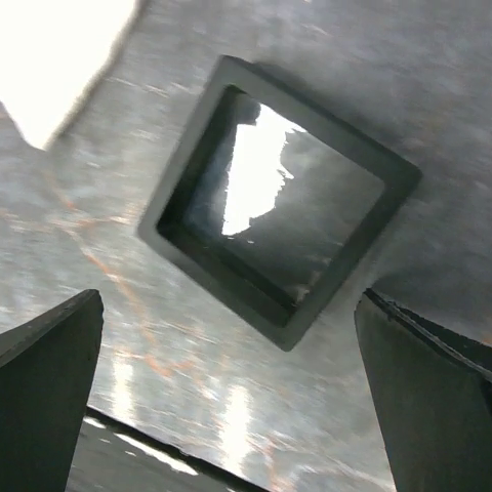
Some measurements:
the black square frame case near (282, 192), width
Roughly 0.072 metres
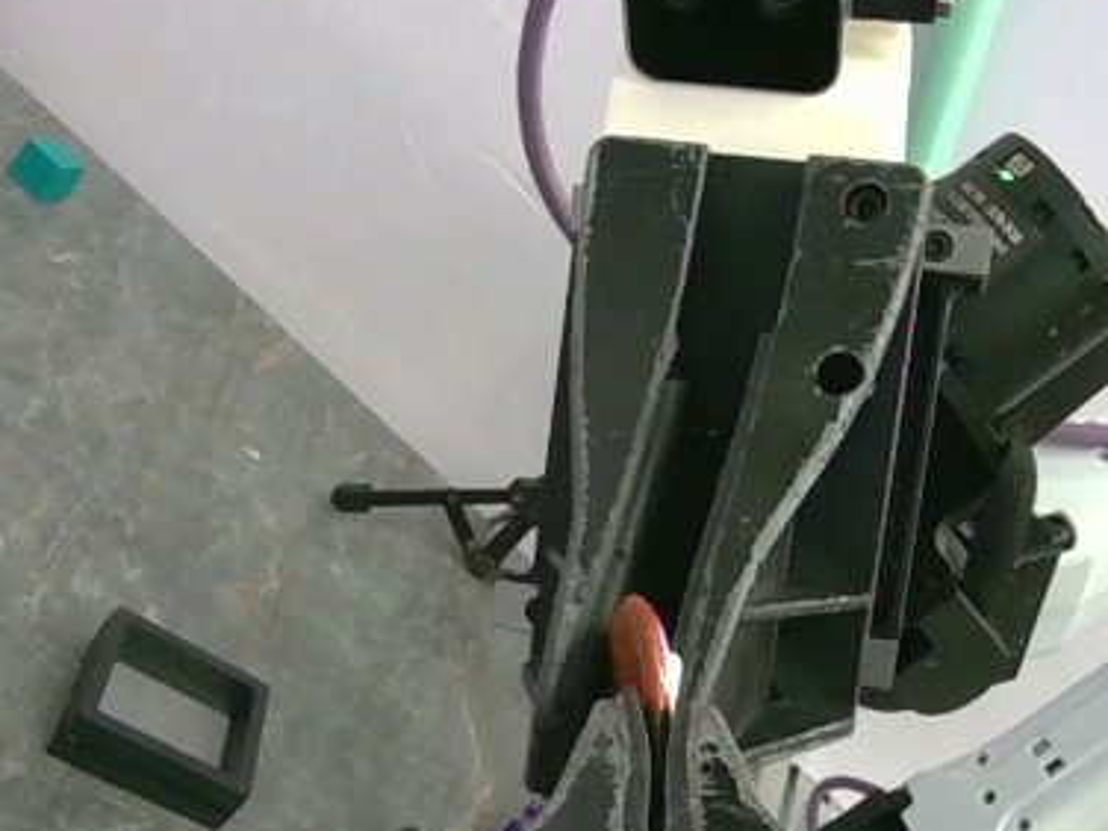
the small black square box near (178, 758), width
Roughly 0.072 metres
